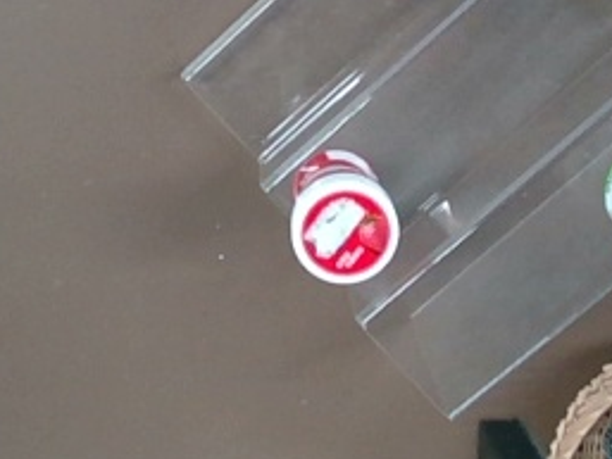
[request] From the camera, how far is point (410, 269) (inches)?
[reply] about 23.6 in
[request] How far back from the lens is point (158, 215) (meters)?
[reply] about 0.645 m
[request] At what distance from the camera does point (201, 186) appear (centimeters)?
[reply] about 64.0 cm
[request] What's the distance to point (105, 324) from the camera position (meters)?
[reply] about 0.667 m
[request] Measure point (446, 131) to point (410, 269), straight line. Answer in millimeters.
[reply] about 100 mm
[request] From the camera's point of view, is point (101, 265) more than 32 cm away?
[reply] yes
